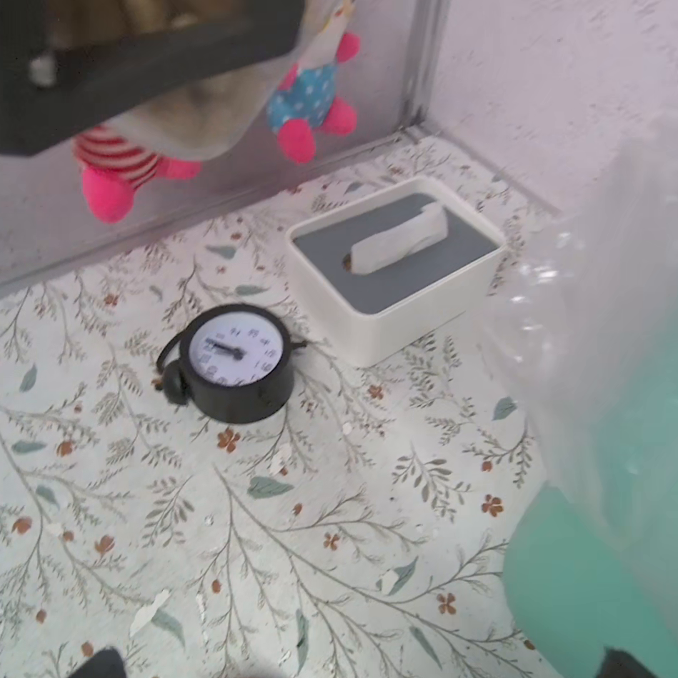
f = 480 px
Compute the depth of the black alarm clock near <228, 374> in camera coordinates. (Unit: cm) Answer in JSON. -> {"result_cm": 36.0}
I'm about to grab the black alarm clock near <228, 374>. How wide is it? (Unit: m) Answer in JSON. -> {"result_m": 0.099}
